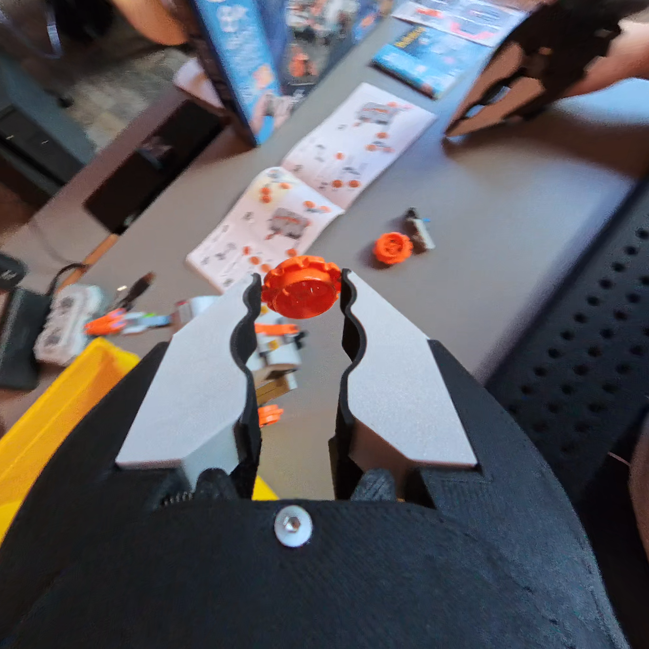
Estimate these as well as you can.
From the camera, how far is the yellow bin at x=17, y=442? [millimeters] Reply in plain English.
Judging by eye, the yellow bin at x=17, y=442 is 290 mm from the camera.
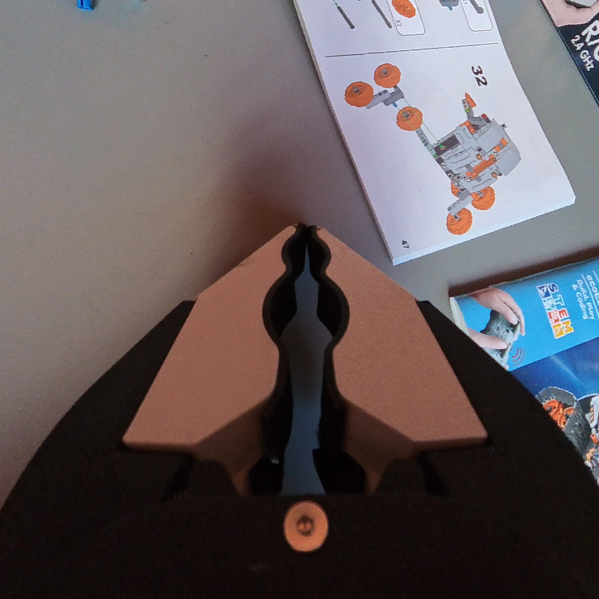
From the camera, how far is the small blue leaflet at x=570, y=348? [millimeters] Reply in plain English.
Judging by eye, the small blue leaflet at x=570, y=348 is 174 mm from the camera.
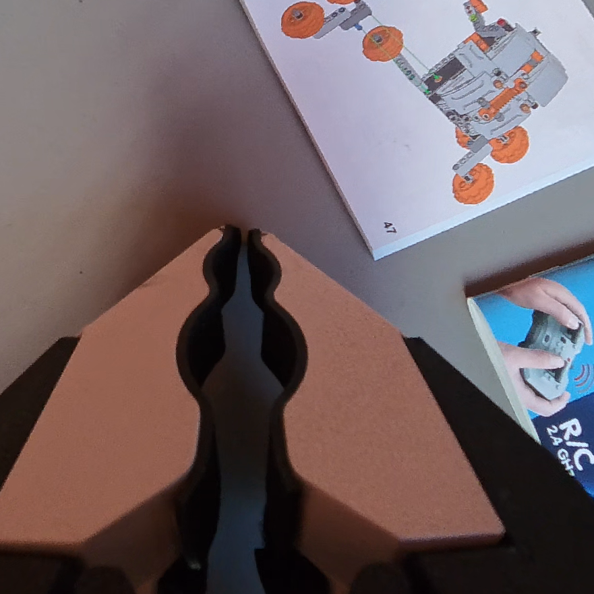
From the camera, how far is the point at x=222, y=216? [millimeters] Reply in plain English.
Judging by eye, the point at x=222, y=216 is 155 mm from the camera.
